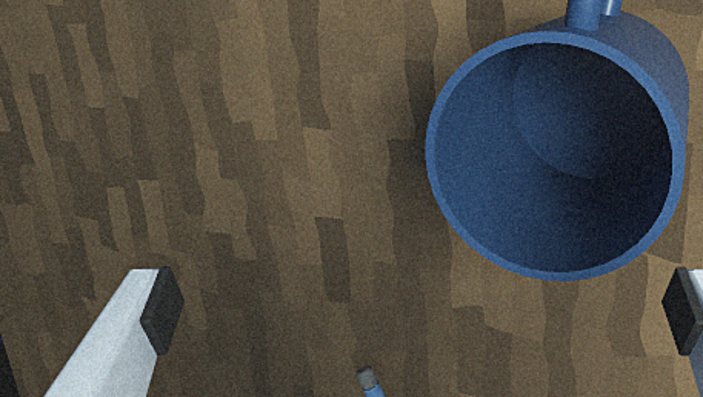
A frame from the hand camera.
Q1. Say which is more distant from the camera: the spot at [54, 171] or the mug @ [566, 128].
(1) the spot at [54, 171] (2) the mug @ [566, 128]
A1. 1

Q2. Find the distance between the spot at [605, 122] and the camera.
(1) 17 inches (2) 10 inches
A2. 2

Q3. Depth reading at the spot at [43, 22]?
(1) 9 inches (2) 16 inches
A3. 2

Q4. From the spot at [586, 111], how far is the spot at [43, 22]?
(1) 13 inches (2) 23 inches
A4. 1

Q5. Please compute the straight-line distance between the mug @ [566, 128] and the spot at [54, 171].
(1) 23 inches (2) 13 inches (3) 41 inches
A5. 2

Q6. depth of the spot at [302, 353]
(1) 15 inches (2) 11 inches
A6. 1

